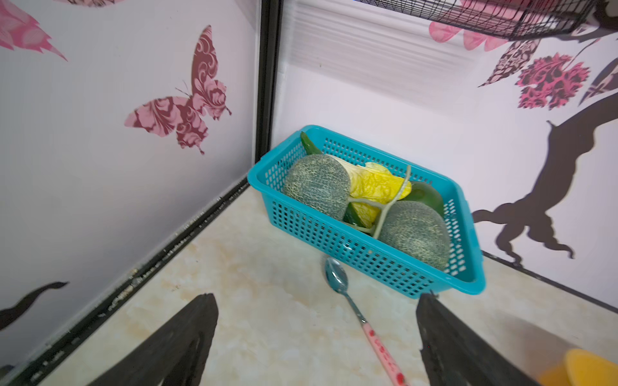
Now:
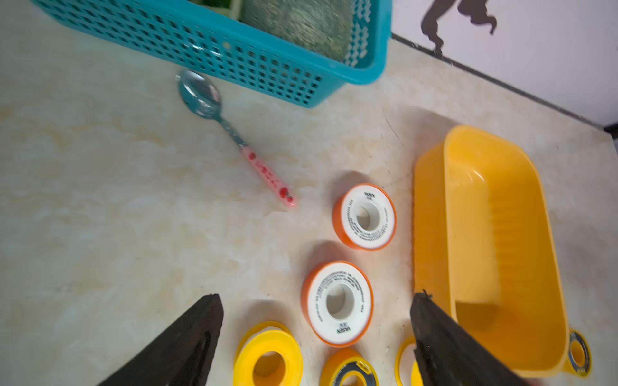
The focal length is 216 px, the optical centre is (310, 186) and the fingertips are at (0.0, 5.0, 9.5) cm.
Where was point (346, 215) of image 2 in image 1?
out of view
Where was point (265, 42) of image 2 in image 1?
[398, 255]
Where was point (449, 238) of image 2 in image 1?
out of view
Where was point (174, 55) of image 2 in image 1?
[327, 248]
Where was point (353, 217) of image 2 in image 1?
out of view
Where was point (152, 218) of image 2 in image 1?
[294, 371]
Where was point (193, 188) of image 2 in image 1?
[325, 352]
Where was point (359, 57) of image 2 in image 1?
[458, 269]
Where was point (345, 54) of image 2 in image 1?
[446, 264]
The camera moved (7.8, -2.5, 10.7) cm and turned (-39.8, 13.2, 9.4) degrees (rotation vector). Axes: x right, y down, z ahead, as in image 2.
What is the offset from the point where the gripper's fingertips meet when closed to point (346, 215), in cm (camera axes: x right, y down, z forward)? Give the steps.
Same point in image 1: out of view, so can't triangulate
Depth ≈ 23.2 cm
Right of the camera ≈ 3.9 cm
Down from the camera ≈ 2.9 cm
Offset = (right, down, depth) − fingertips = (3.9, 2.9, 23.2) − (0.0, 5.0, 9.5) = (3.9, -2.1, 13.7) cm
Between the fingers? no
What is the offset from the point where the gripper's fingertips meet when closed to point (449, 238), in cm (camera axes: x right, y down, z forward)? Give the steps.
Same point in image 1: out of view, so can't triangulate
Depth ≈ 21.2 cm
Right of the camera ≈ 13.7 cm
Down from the camera ≈ 4.8 cm
Offset = (right, down, depth) − fingertips = (13.7, 4.8, 21.2) − (0.0, 5.0, 9.5) = (13.7, -0.2, 11.7) cm
Between the fingers? no
